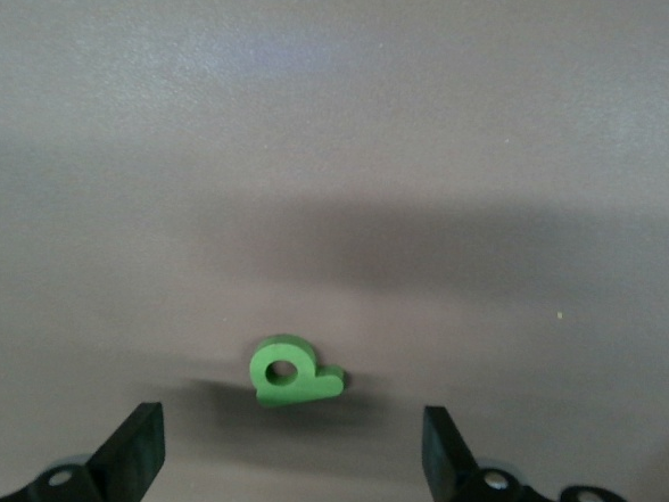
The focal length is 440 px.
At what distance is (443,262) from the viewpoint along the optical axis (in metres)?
0.156

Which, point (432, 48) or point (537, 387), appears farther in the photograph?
point (537, 387)

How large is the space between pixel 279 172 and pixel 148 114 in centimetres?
4.8

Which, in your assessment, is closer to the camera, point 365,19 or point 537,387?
point 365,19

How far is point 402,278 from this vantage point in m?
0.158

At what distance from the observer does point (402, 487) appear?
17.6cm

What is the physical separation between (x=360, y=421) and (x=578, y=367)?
84 mm

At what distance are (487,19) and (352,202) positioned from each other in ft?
0.235

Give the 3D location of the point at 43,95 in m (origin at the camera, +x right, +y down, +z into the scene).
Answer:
(-0.099, -0.053, 0.147)

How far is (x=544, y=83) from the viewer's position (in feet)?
0.470

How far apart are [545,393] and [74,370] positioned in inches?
7.13

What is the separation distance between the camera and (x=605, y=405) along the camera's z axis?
0.166 m

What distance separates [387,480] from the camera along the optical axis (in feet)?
0.575

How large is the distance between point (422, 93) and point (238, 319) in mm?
102

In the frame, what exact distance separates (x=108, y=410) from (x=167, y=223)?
8.1 centimetres

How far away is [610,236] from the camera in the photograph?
153 millimetres

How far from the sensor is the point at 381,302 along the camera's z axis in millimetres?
160

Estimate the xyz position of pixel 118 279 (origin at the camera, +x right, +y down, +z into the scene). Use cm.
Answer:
(-8.0, 1.0, 16.0)

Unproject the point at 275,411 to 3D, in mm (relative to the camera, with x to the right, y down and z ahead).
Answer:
(-23, 62, 170)

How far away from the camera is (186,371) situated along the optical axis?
0.167m
